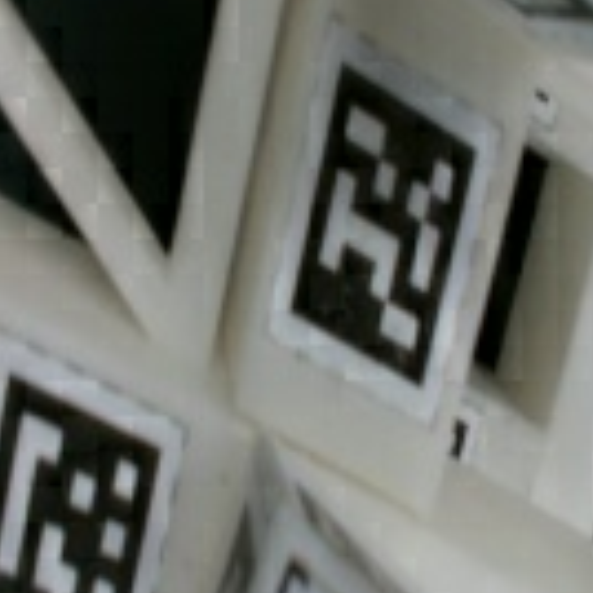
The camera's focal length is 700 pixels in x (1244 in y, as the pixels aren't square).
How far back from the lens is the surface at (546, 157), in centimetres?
19.8 centimetres.

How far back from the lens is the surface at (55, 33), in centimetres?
16.4 centimetres.

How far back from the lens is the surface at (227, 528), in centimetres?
9.1 centimetres.

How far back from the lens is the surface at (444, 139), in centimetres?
8.9 centimetres.

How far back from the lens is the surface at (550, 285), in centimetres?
18.7 centimetres.

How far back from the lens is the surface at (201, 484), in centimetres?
9.0 centimetres.

